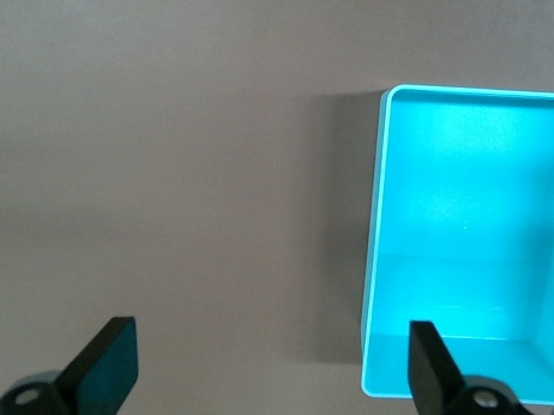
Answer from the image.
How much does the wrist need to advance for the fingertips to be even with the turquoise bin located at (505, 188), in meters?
about 0.344 meters

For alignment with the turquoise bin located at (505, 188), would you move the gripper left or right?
right

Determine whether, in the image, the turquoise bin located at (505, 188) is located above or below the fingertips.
above

